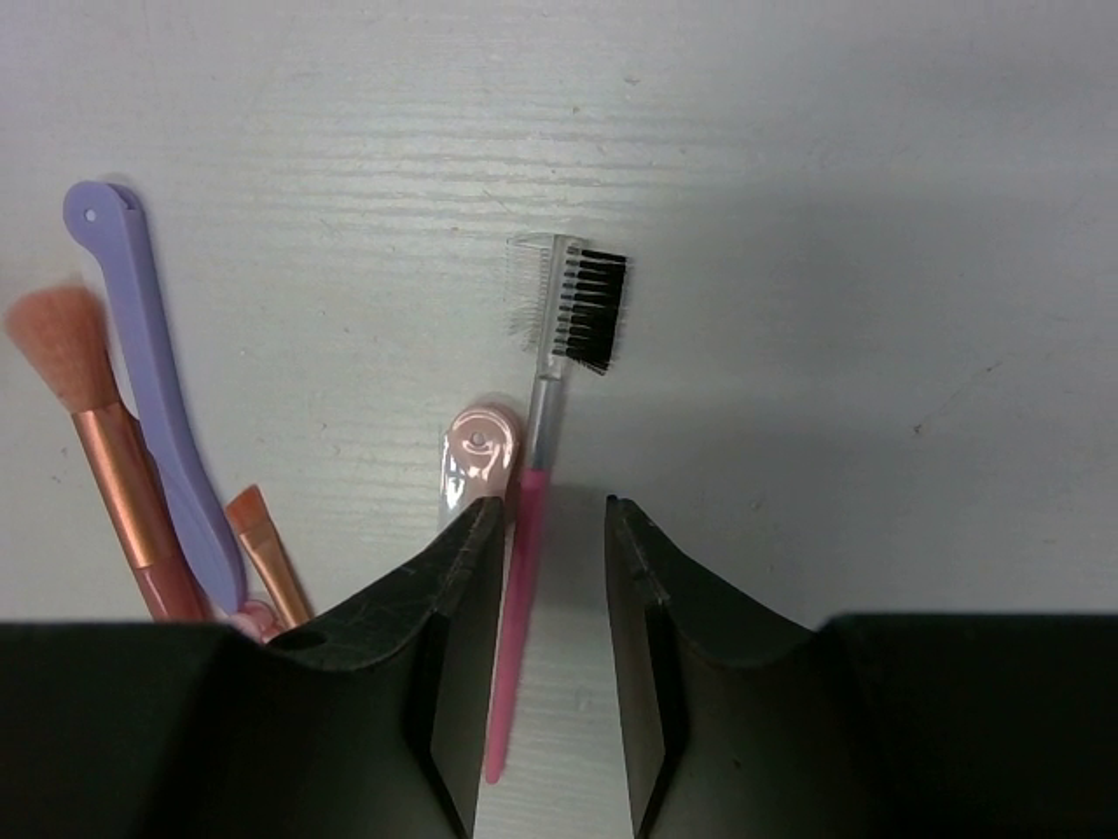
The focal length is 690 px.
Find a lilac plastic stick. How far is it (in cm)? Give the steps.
Pixel: (102, 214)
Edges: (92, 182), (242, 602)
Apparent span = √((242 - 92)² + (602 - 182)²) = 446 px
Actual span ≈ 10.3 cm
Distance = focal length × actual span / apparent span = 690 × 10.3 / 446 = 15.9 cm
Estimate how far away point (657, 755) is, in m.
0.068
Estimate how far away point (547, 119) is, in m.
0.137
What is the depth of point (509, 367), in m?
0.149
